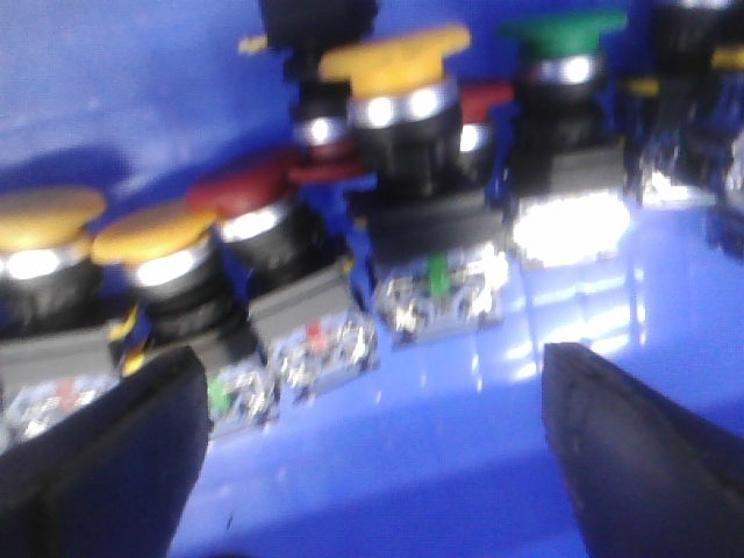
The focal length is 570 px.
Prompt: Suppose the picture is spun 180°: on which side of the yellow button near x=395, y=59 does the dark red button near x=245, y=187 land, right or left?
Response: Right.

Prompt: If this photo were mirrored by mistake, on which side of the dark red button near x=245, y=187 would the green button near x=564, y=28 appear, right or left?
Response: Left.

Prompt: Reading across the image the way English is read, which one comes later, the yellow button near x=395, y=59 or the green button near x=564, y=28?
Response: The green button.

